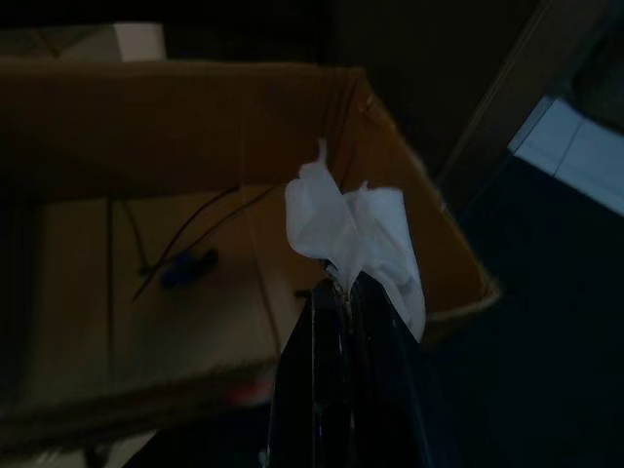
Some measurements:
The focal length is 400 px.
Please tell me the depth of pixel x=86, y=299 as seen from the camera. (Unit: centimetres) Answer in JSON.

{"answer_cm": 38.1}

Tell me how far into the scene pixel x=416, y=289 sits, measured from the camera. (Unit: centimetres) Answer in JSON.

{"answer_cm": 11.6}

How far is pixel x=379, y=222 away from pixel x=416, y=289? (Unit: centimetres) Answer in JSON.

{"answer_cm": 2.2}

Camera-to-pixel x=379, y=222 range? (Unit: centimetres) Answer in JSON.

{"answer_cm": 11.9}

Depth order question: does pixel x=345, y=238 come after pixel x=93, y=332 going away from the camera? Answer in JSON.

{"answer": false}

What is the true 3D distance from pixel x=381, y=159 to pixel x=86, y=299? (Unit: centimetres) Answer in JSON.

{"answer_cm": 31.6}

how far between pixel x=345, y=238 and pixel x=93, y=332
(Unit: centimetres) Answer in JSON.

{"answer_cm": 33.8}

